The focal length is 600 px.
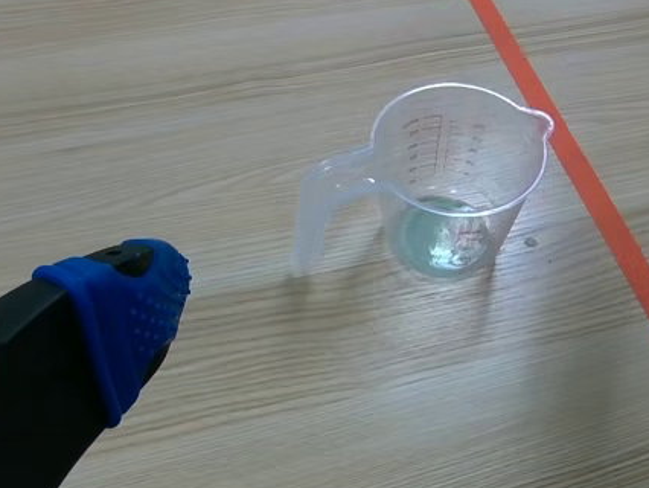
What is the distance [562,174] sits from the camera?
41.0 cm

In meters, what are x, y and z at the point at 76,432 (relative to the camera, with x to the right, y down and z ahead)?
(-0.036, 0.028, 0.091)

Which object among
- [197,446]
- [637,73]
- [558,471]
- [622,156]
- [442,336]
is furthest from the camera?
[637,73]

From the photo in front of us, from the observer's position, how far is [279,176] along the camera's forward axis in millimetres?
423

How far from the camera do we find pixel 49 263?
0.403m

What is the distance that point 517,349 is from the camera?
34.3 centimetres

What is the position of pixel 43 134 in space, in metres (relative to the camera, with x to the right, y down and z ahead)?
(-0.202, -0.079, 0.450)

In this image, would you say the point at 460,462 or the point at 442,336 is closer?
the point at 460,462

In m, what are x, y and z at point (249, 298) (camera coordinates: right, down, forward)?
(-0.045, 0.033, 0.373)

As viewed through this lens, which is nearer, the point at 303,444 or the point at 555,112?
the point at 303,444

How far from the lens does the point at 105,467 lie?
1.062 ft

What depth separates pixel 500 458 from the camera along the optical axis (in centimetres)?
31.2

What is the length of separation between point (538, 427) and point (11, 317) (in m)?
0.299

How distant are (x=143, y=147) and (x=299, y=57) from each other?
143mm

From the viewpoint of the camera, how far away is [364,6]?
51.7 centimetres

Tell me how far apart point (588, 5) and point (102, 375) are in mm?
548

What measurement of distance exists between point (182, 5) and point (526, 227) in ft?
1.149

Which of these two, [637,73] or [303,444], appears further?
[637,73]

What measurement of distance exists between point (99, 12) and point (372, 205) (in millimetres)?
304

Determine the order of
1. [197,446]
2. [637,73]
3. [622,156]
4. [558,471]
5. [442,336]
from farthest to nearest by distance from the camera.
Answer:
[637,73], [622,156], [442,336], [197,446], [558,471]

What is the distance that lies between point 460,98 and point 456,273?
107mm

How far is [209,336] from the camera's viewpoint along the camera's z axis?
361mm

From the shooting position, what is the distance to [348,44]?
0.492 meters
